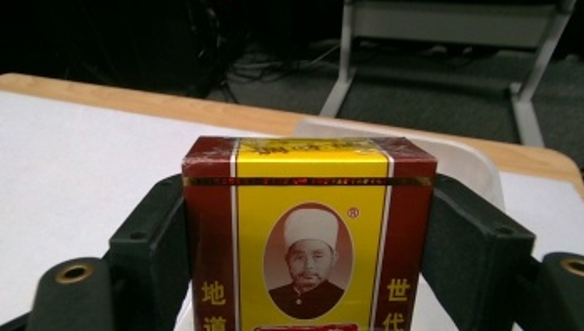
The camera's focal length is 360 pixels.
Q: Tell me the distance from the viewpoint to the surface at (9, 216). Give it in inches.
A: 12.2 in
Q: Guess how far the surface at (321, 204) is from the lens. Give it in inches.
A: 3.4 in
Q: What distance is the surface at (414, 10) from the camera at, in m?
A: 1.483 m
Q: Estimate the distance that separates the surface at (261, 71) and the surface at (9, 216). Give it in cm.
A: 167.2 cm
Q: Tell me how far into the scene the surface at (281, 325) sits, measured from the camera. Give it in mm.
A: 94 mm
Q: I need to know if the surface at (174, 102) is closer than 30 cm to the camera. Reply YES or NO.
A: NO
